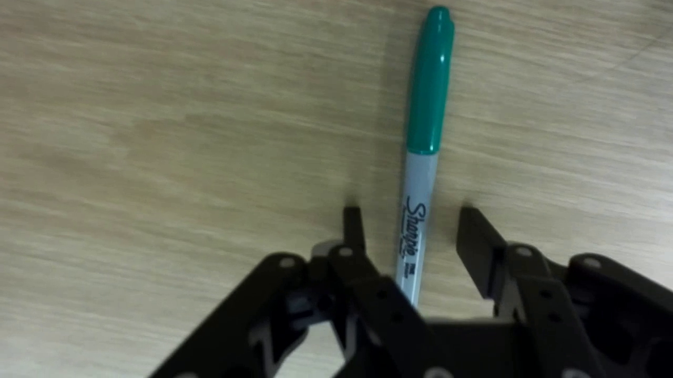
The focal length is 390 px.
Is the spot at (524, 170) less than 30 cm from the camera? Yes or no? yes
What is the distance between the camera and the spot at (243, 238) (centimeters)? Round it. 17 cm
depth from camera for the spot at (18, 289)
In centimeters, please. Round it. 17 cm
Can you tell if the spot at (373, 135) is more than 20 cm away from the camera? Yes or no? no
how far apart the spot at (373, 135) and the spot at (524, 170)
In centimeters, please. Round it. 6 cm
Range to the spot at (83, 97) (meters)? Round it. 0.14 m
